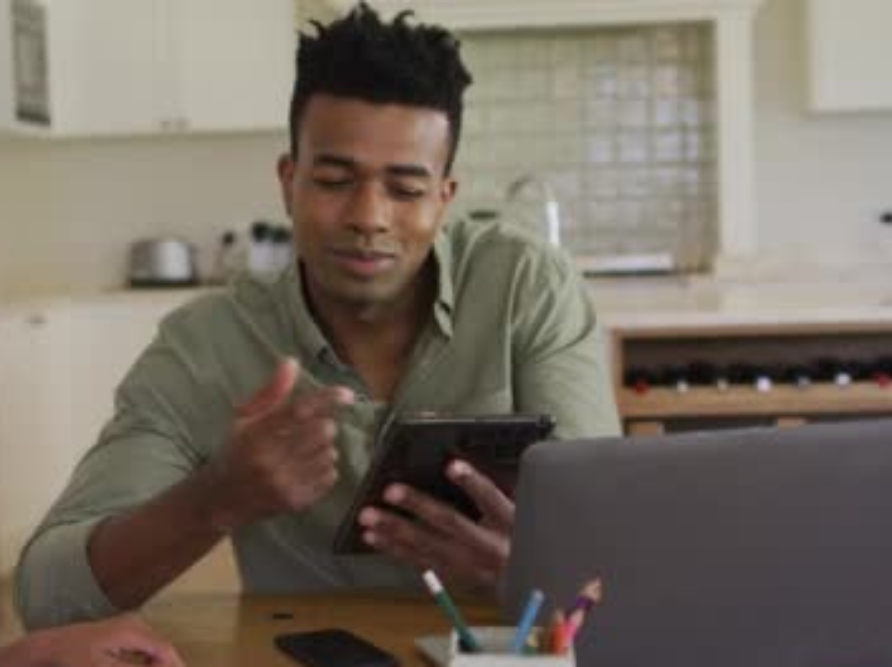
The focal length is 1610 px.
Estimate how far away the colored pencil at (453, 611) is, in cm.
98.5
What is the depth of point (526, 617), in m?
0.965
